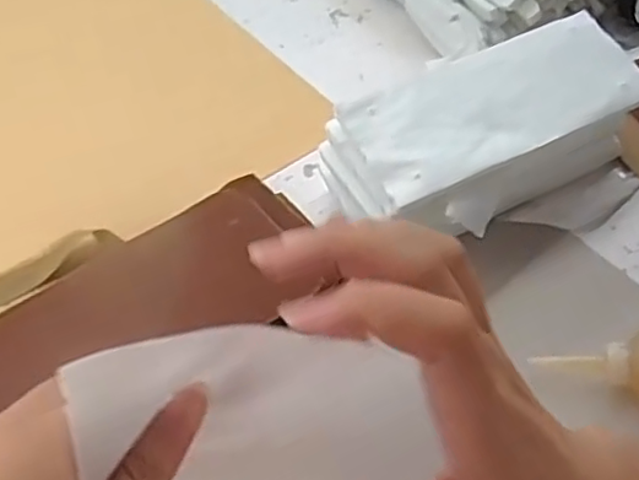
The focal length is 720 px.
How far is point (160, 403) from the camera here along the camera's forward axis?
212 mm

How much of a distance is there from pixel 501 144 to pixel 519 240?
0.291 ft

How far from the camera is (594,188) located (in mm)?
617

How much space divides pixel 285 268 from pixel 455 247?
0.055 m

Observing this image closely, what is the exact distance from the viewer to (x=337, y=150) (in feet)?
1.927

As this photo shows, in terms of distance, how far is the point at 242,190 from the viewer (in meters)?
0.657

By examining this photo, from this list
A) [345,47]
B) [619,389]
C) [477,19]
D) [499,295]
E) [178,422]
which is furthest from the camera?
[345,47]

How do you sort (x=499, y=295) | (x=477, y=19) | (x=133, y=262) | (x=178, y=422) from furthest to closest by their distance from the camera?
1. (x=477, y=19)
2. (x=133, y=262)
3. (x=499, y=295)
4. (x=178, y=422)

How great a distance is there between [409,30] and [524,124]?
29.1 centimetres

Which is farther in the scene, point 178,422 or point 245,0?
point 245,0

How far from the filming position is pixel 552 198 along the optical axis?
0.607 meters

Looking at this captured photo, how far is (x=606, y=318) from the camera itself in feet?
1.702

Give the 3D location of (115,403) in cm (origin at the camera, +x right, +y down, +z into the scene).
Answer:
(-5.2, 4.2, 20.4)

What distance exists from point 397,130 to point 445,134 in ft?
0.125

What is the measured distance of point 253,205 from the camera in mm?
632

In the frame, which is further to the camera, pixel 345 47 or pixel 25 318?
pixel 345 47

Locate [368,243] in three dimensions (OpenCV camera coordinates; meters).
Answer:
(0.015, 0.001, 0.218)

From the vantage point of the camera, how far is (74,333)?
585 mm

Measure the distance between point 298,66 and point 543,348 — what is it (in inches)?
16.96

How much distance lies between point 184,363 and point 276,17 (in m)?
0.693

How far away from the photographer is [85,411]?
19.8 centimetres

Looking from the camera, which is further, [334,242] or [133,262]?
[133,262]

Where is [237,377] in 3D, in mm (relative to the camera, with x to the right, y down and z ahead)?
(-25, 43, 240)
